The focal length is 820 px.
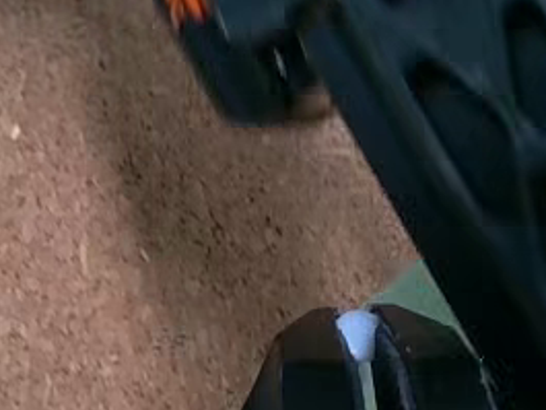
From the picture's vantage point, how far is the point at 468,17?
0.280 feet

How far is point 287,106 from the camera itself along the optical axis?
0.336 feet

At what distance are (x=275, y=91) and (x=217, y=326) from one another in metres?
0.07

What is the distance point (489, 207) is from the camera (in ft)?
0.27

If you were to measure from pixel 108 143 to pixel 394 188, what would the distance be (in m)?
0.09

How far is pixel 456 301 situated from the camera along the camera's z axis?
8.5 centimetres

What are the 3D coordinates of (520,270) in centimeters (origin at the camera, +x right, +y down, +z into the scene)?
(2.4, 0.7, 8.0)

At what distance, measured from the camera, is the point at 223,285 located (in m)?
0.17

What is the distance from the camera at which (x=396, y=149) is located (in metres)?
0.09

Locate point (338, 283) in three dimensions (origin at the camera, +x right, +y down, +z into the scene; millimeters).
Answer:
(14, 17, 177)

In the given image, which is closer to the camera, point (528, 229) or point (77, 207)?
point (528, 229)

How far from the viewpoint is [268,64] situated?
10.0 cm

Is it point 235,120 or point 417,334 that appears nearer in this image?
point 417,334

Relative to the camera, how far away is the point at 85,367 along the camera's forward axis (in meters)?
0.14

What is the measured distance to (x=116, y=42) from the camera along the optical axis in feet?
0.58

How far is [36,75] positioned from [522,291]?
11.8 centimetres

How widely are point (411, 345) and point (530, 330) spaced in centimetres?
1.4

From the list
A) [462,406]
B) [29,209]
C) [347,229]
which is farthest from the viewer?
[347,229]

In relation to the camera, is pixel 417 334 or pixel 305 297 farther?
pixel 305 297

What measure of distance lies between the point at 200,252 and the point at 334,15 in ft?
0.27

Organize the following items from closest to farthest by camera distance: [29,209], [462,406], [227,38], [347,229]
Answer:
[462,406] < [227,38] < [29,209] < [347,229]

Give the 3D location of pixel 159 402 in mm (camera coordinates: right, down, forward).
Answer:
(-21, 37, 149)

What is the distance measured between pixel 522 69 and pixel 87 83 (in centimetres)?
10.9
